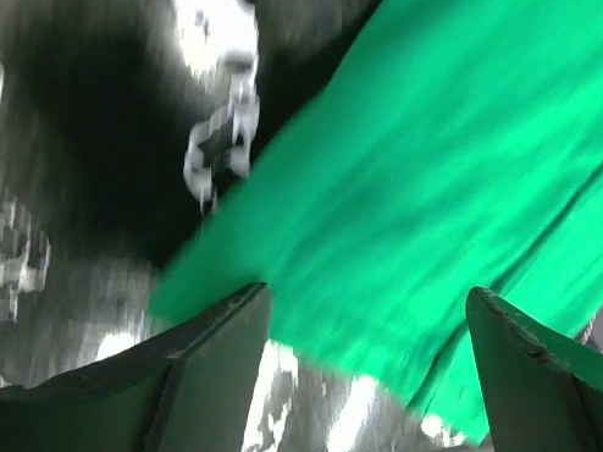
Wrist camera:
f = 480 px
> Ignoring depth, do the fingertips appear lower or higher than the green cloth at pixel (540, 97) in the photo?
lower
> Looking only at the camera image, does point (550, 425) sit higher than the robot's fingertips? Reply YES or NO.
NO
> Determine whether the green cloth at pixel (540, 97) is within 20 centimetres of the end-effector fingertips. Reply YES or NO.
YES
